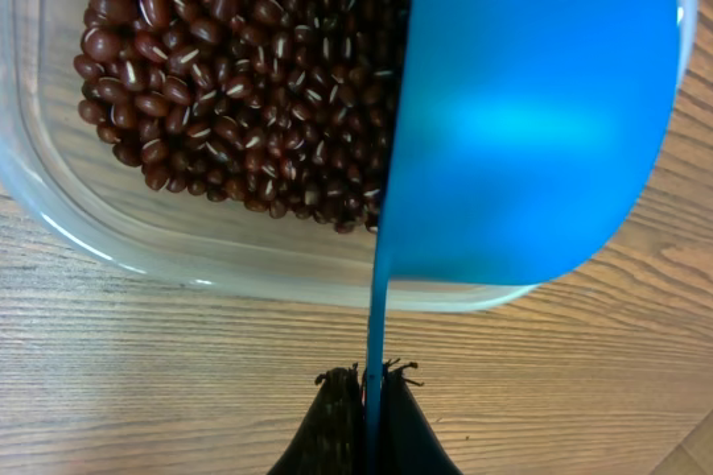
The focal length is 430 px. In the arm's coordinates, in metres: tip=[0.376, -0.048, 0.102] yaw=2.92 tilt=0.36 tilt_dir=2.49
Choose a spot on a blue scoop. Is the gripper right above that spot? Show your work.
Blue scoop: at (499, 77)
Spot straight below the gripper: (296, 186)
Gap right in the image: about 0.033 m
Gap up in the image: about 0.061 m
Image right, in the arm's axes = (cos(yaw), sin(yaw)) = (cos(2.92), sin(2.92)) = (-0.976, 0.220)
Image up, in the arm's axes = (-sin(yaw), cos(yaw)) = (-0.220, -0.976)
Move = gap right * image right + gap up * image up = 0.033 * (-0.976, 0.220) + 0.061 * (-0.220, -0.976) = (-0.046, -0.052) m
Target = tip + move = (0.376, -0.048) + (-0.046, -0.052) = (0.330, -0.100) m
Length of the move = sqrt((-0.046)^2 + (-0.052)^2) = 0.069 m
Lined up (within 0.02 m)? 0.069 >= 0.02, so no
